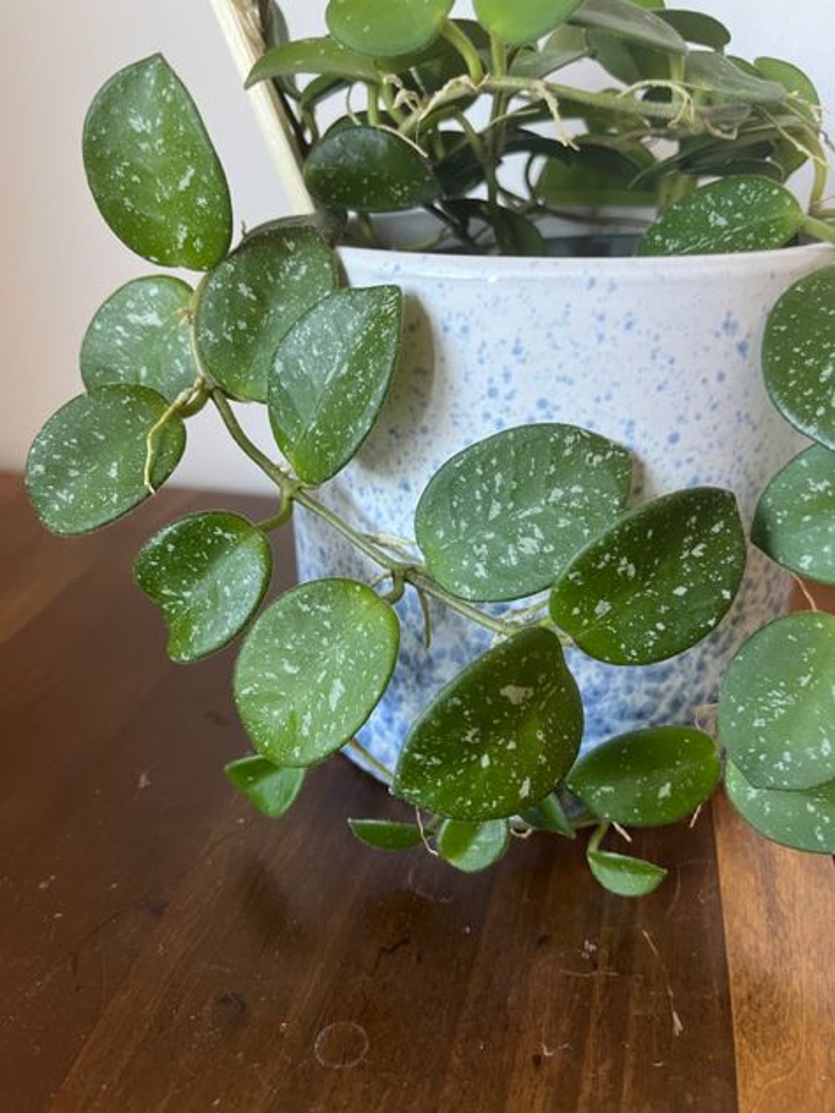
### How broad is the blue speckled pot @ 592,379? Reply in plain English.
Around 142 millimeters across.

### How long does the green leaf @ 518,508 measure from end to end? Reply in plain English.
Probably 56 millimeters.

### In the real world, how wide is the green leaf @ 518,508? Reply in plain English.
Probably around 37 millimeters.

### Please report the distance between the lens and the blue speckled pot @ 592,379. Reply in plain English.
Somewhere near 385 millimeters.

